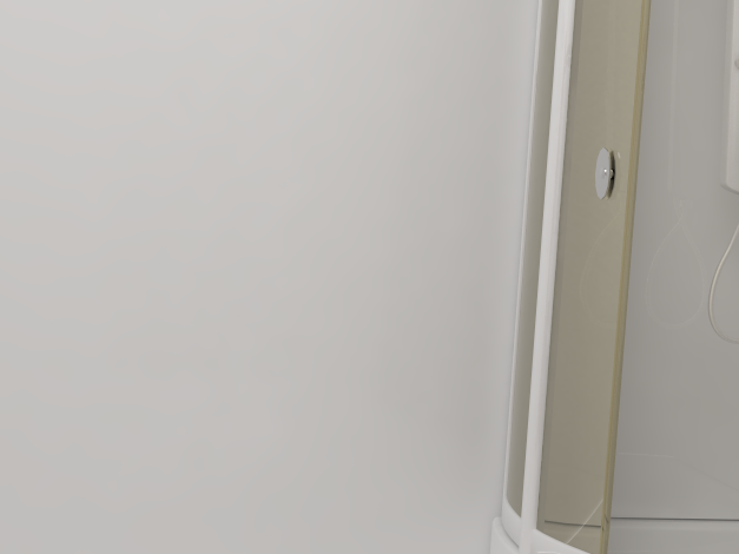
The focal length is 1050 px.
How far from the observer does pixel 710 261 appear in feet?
9.13

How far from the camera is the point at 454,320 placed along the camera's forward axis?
272 centimetres

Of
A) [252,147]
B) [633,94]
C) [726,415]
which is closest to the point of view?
[633,94]

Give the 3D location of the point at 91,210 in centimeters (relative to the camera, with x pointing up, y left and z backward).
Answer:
(16, 68, -258)

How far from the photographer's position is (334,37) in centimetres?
264

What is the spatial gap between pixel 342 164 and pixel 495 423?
2.59ft

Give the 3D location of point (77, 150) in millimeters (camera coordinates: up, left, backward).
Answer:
(306, 705, -2574)

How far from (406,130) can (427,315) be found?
0.48m

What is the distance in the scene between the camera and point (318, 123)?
265 cm

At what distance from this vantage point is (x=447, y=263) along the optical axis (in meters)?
2.71

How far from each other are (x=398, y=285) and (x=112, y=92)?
85 cm

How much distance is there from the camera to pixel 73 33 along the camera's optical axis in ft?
8.40

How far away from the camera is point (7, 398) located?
2579mm

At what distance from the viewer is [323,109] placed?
8.69ft

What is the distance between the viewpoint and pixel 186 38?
260 centimetres

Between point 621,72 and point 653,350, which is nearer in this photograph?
point 621,72

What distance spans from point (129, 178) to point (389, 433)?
916 millimetres

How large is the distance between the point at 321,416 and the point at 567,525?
719 millimetres

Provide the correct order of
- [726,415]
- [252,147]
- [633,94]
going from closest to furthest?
[633,94], [252,147], [726,415]

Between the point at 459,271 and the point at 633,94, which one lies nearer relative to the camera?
the point at 633,94

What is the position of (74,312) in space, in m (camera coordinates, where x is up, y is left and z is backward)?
(-0.09, 0.72, -2.59)

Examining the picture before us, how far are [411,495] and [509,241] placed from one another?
715 millimetres

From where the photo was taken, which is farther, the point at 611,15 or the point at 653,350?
the point at 653,350
